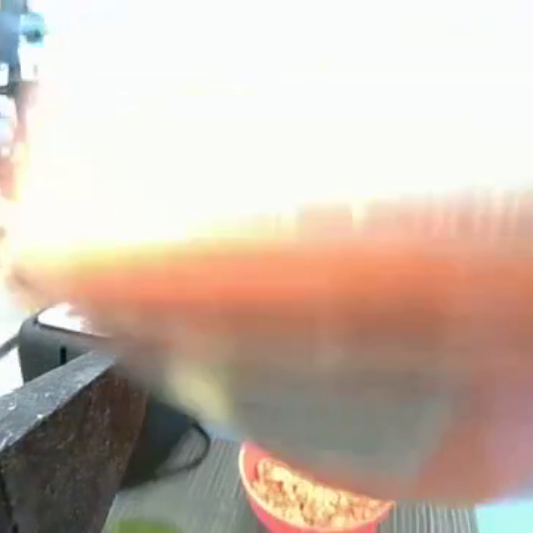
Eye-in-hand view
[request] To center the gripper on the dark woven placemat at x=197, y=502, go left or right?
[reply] left
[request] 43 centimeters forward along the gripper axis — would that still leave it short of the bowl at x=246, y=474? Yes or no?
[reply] no
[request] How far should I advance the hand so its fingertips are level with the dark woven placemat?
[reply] approximately 27.0 centimeters
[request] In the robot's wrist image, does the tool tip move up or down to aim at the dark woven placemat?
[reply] down
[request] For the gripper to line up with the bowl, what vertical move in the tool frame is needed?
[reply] 26.6 centimeters down
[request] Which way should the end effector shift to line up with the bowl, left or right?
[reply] left
